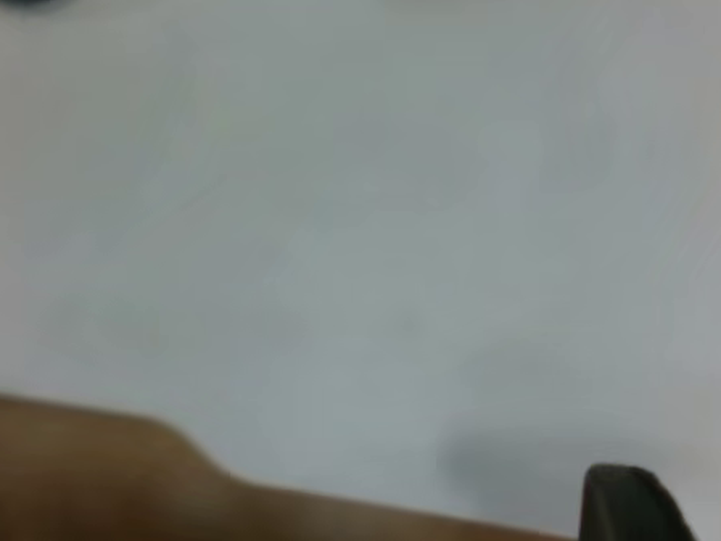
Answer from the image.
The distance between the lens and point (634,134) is 20.6 inches.
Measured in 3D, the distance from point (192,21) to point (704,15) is 10.8 inches.
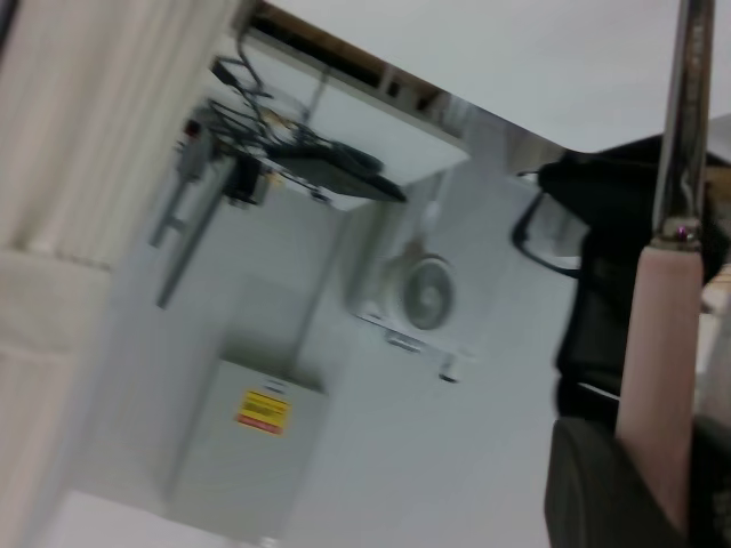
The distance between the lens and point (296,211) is 128.6 inches.
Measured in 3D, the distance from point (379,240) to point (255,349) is 31.8 inches.
